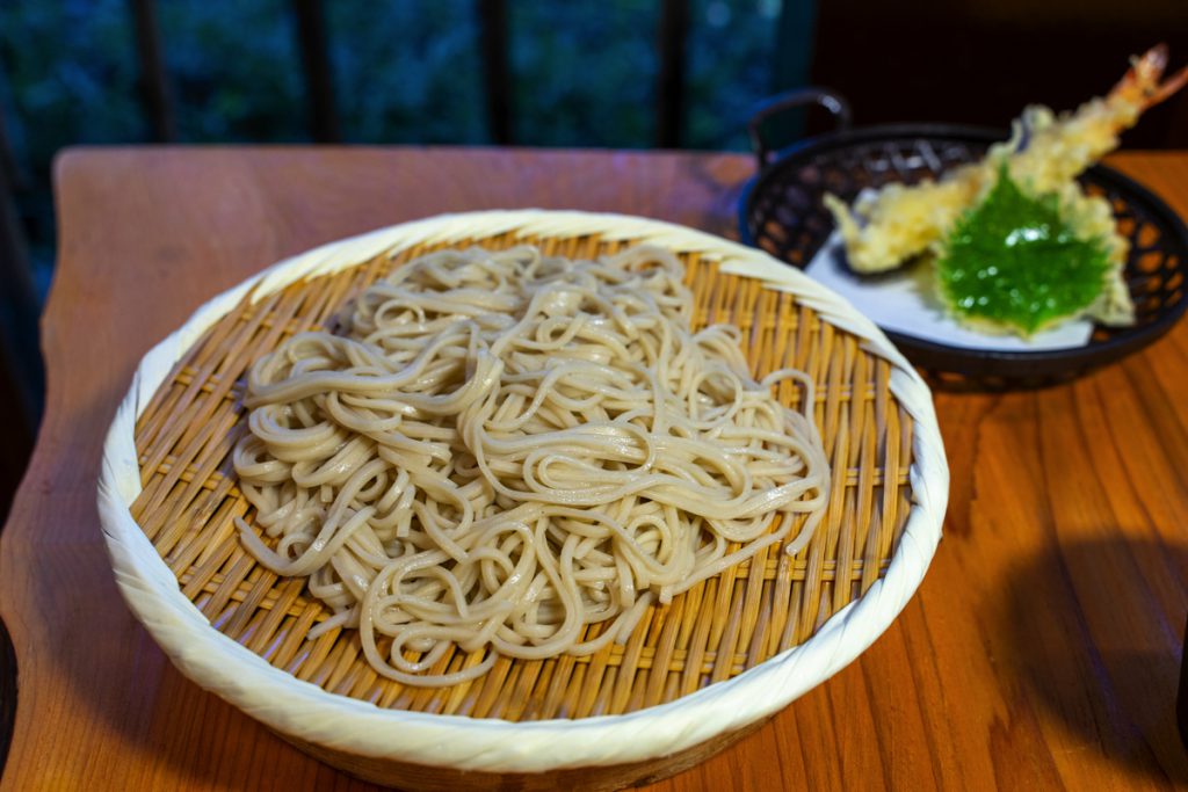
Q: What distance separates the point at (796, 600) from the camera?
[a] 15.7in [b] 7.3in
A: a
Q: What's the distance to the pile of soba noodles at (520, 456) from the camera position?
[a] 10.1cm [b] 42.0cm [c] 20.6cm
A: b
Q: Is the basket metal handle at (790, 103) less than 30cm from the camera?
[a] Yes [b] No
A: b
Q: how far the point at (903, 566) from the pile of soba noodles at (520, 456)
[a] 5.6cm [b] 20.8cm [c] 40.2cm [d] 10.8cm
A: d
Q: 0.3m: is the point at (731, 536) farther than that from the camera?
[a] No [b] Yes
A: b
